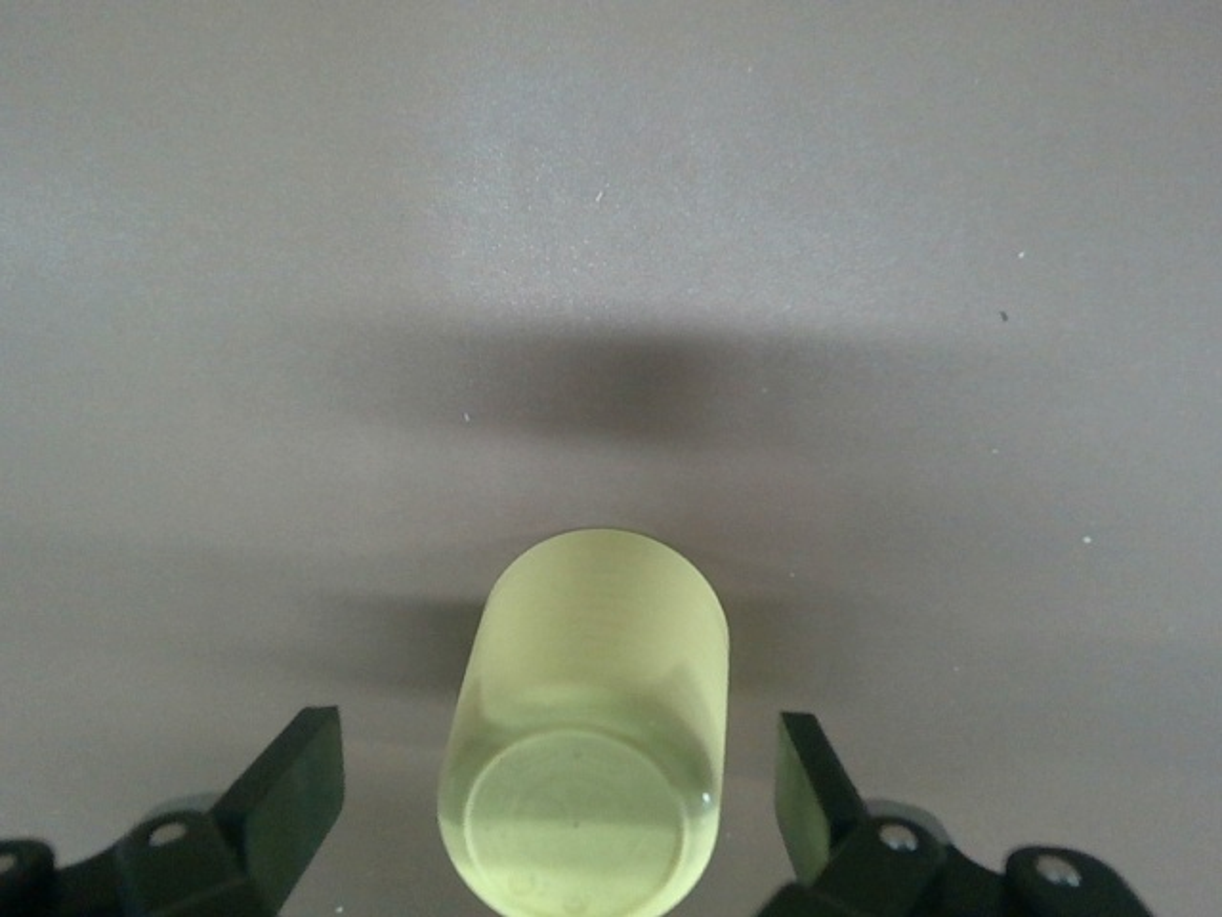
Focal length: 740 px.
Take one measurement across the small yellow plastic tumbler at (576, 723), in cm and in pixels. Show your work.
Real span ≈ 5.7 cm
Endpoints: (455, 716), (724, 733)
Span in the image = √((724 - 455)² + (733 - 716)²) = 270 px
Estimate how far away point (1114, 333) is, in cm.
20.1
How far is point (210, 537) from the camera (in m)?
0.225
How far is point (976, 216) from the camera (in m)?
0.197
